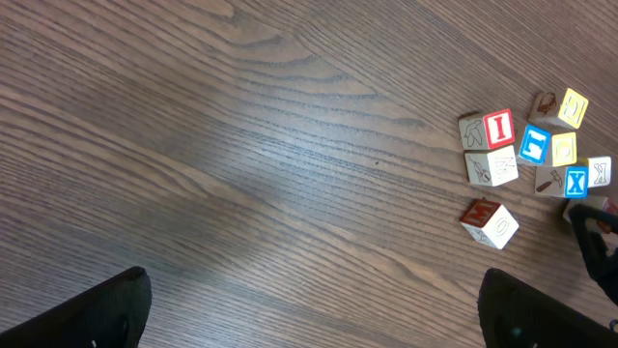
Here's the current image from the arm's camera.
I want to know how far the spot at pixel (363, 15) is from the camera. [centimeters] around 26.3 cm
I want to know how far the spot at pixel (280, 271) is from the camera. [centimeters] around 25.8 cm
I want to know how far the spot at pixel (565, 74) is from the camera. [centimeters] around 32.8 cm
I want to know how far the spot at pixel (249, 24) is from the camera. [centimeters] around 23.9 cm
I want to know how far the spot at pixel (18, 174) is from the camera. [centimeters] around 20.5 cm
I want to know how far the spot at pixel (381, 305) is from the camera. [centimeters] around 28.6 cm
